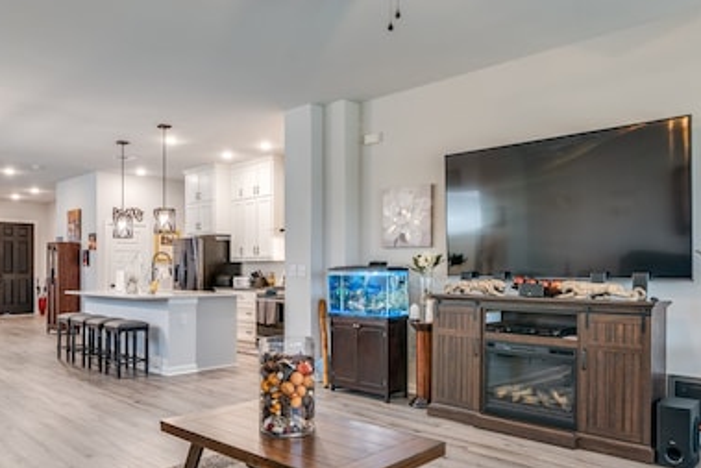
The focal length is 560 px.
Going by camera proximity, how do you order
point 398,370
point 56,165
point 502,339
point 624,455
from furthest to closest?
point 56,165
point 398,370
point 502,339
point 624,455

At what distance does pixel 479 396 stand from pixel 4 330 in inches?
379

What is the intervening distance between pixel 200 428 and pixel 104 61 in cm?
353

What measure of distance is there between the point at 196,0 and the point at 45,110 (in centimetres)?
333

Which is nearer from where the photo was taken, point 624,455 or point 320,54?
point 624,455

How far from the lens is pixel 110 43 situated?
14.3 ft

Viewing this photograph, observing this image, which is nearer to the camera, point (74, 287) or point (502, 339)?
point (502, 339)

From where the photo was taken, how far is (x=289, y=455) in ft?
6.70

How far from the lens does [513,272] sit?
14.8ft

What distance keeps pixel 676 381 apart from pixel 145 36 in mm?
4471

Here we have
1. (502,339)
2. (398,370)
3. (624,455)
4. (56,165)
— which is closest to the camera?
(624,455)

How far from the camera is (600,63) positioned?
14.0 ft

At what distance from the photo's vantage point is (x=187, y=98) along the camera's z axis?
18.9 feet

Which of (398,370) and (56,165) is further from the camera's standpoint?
(56,165)

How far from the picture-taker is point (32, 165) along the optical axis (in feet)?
30.7

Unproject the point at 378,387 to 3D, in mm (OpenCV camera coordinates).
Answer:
(253, 1412, 5078)

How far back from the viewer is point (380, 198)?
5.71 m

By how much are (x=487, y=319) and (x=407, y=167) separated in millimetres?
1873

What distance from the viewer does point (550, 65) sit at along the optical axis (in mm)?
4538

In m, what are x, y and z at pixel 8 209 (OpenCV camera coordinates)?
(-8.05, -0.54, 13.33)

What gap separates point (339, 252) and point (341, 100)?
154cm

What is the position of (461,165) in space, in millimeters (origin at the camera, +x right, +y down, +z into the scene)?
(941, -570, 4850)

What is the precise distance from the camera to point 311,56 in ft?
15.2
